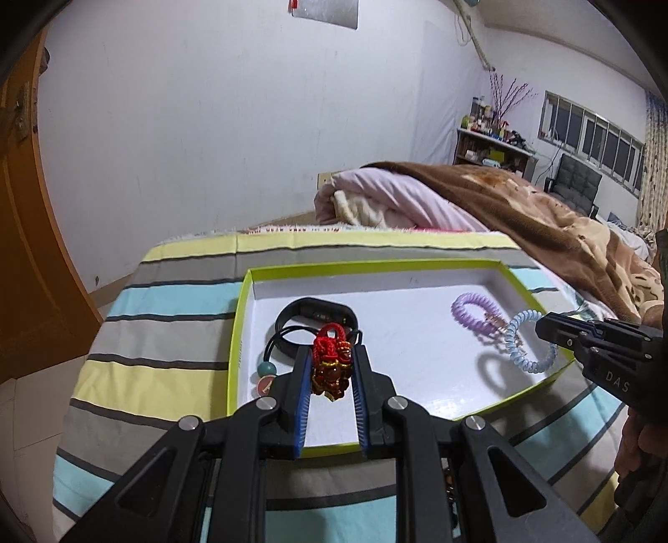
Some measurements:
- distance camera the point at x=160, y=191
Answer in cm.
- Roughly 84 cm.
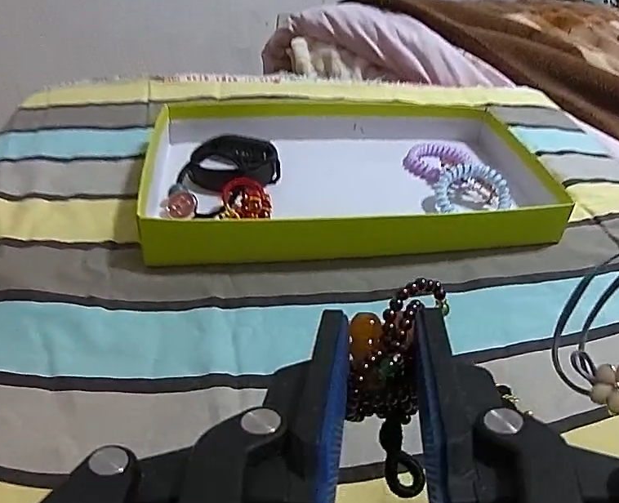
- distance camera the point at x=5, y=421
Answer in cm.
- Roughly 19 cm.
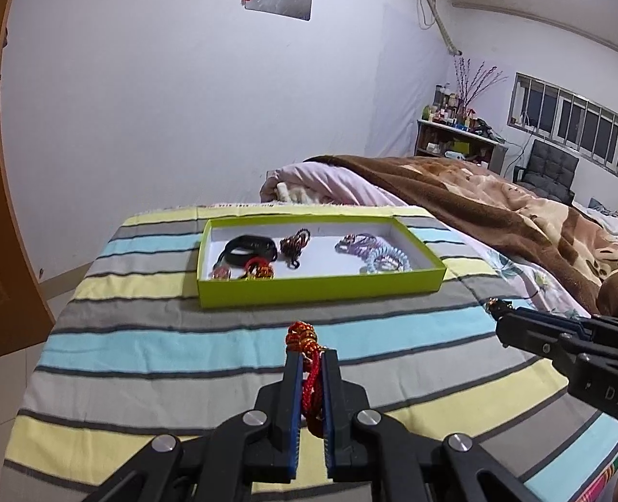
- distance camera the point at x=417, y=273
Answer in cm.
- Roughly 31 cm.
